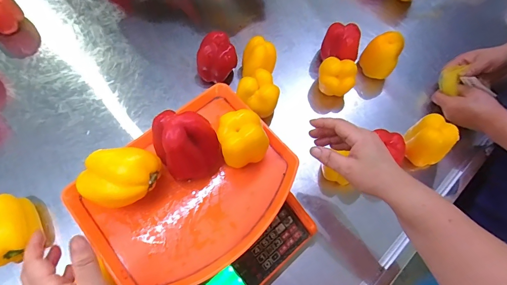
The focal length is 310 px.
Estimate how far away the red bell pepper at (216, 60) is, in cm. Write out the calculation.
Edges: (216, 30), (216, 83)
Real span ≈ 10.5 cm
Span in the image = 83 - 30 = 53 px
Depth = focal length * real span / span in the image = 310 * 10.5 / 53 = 61.4 cm
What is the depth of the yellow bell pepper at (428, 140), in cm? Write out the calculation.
Edges: (413, 165), (454, 124)
Real span ≈ 10.2 cm
Span in the image = sqrt((454 - 413)^2 + (165 - 124)^2) = 58 px
Depth = focal length * real span / span in the image = 310 * 10.2 / 58 = 54.5 cm
